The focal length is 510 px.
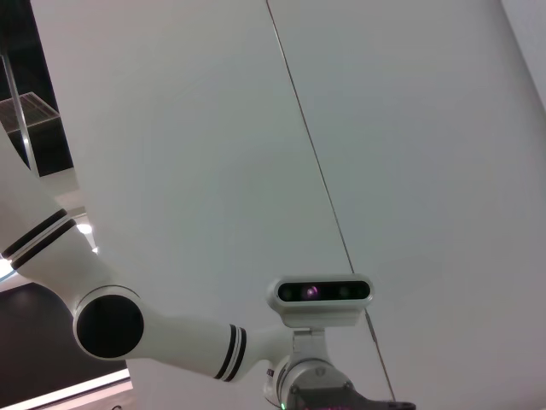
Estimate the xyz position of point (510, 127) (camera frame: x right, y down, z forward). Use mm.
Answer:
(398, -135, 895)

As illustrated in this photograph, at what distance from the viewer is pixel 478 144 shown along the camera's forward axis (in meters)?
0.900

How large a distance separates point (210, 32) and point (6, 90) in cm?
425.9

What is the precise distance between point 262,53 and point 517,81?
447 mm

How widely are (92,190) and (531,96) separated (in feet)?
2.584

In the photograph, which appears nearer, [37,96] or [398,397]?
[398,397]

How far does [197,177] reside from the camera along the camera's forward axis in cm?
93.7

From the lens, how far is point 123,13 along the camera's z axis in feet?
3.182

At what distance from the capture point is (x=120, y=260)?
36.65 inches

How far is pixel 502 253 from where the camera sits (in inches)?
34.84

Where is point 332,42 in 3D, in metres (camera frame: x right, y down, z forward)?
(0.096, -0.295, 0.934)

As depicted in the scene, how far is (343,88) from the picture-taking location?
3.046ft

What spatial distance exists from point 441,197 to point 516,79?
239 millimetres

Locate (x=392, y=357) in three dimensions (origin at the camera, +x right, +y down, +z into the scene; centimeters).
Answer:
(19.4, 25.7, 88.3)

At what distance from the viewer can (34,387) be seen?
140.04 inches

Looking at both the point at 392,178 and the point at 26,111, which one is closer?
the point at 392,178

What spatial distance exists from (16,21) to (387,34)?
11.854 feet

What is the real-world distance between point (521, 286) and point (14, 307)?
11.740 feet

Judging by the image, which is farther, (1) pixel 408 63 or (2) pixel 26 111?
(2) pixel 26 111

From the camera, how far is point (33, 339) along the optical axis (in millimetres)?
3565

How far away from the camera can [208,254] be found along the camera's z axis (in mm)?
924
